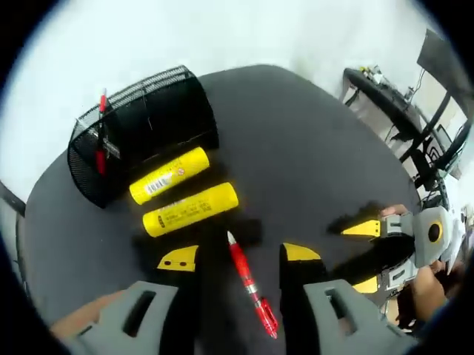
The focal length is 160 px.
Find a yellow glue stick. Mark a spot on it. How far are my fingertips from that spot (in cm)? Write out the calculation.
Where the fingertips would meet: at (237, 237), depth: about 12.4 cm
Yellow glue stick: at (218, 199), depth: about 16.7 cm
Forward = object depth - fingertip depth = 16.7 - 12.4 = 4.3 cm
Right of the fingertips: about -2.2 cm
Down from the fingertips: about -2.6 cm
Total distance = sqrt(forward^2 + right^2 + down^2) = sqrt(4.3^2 + (-2.2)^2 + (-2.6)^2) = 5.5 cm
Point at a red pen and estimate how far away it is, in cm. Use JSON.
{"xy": [261, 303], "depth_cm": 12.6}
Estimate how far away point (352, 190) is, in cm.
20.8
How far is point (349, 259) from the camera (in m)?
0.154
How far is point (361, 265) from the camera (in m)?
0.147
